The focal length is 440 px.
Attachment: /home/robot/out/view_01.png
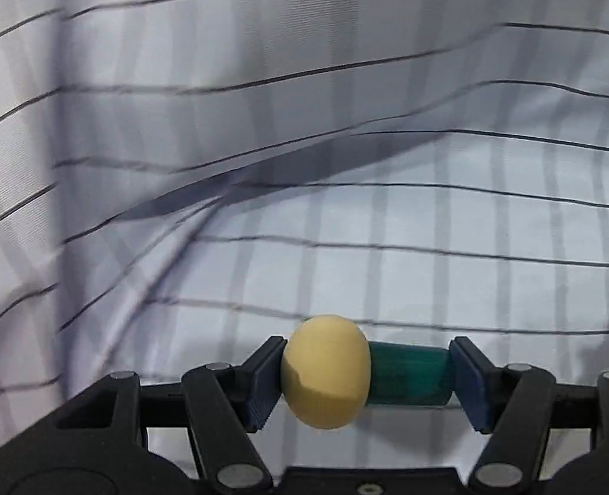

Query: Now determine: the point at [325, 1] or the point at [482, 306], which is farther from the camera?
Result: the point at [482, 306]
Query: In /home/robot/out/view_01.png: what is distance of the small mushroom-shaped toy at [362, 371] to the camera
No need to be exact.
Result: 128 mm
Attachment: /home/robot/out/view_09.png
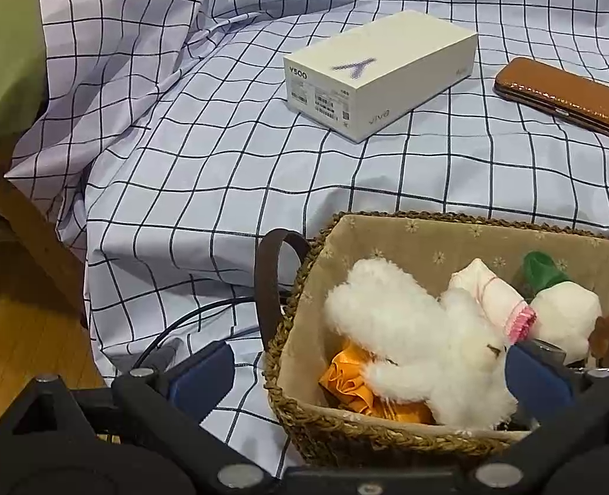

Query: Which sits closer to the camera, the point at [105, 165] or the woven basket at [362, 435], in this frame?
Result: the woven basket at [362, 435]
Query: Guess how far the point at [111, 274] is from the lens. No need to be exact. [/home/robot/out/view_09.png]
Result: 358 mm
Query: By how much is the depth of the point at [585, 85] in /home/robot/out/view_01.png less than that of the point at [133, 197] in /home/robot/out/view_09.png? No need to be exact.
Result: 160 mm
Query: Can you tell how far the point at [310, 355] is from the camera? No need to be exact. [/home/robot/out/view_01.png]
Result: 128 mm
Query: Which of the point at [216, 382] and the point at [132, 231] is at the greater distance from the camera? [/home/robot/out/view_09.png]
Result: the point at [132, 231]
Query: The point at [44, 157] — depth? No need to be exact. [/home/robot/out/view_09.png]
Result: 370 mm
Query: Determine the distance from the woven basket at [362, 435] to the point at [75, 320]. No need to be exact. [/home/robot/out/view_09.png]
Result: 1025 mm
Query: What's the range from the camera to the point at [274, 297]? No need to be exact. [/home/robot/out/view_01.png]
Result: 216 mm
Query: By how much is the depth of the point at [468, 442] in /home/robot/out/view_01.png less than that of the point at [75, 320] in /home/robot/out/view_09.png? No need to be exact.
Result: 809 mm
